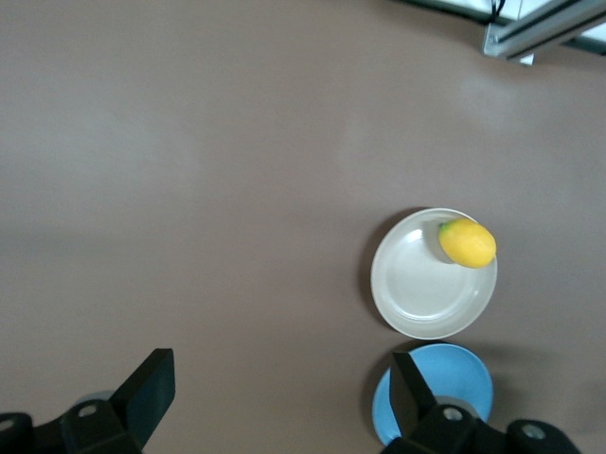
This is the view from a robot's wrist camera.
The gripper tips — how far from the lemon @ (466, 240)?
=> 40.7 cm
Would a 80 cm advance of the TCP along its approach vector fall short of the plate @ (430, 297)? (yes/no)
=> no
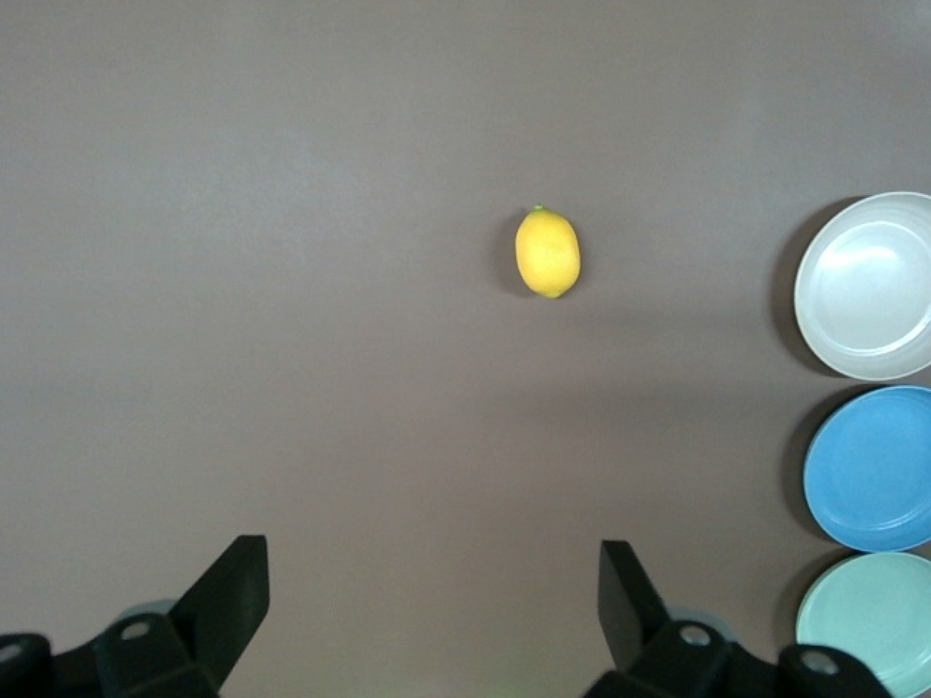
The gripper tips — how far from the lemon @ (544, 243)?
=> 42.1 cm
